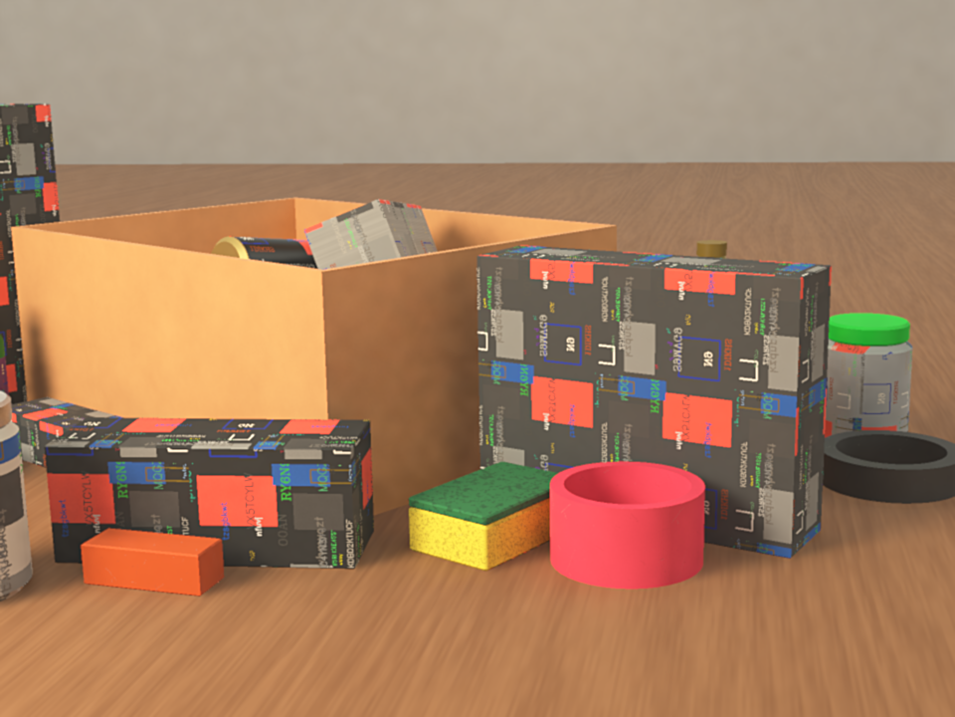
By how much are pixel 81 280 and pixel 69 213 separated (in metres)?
1.917

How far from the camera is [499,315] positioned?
0.878 m

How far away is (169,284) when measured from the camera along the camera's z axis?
3.121ft

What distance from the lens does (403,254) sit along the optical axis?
1.013 m

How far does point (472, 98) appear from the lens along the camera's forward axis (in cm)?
408.7

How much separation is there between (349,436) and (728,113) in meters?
3.341

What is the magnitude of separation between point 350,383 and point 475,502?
0.120 metres

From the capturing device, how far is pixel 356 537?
2.626ft

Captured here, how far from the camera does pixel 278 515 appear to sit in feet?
2.604

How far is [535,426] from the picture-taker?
0.880 m

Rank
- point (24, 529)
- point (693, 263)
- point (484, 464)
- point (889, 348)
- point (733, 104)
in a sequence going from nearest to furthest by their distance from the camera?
point (24, 529), point (693, 263), point (484, 464), point (889, 348), point (733, 104)

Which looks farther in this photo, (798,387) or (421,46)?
(421,46)

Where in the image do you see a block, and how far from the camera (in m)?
(153, 562), 0.763 m

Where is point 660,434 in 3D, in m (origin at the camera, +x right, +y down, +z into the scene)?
(0.115, 0.048, 0.832)

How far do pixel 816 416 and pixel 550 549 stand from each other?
0.599ft

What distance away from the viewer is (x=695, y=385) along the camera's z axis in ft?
2.665

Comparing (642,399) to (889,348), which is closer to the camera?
(642,399)

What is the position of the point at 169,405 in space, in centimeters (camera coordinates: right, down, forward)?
(-22.7, 3.5, 97.8)
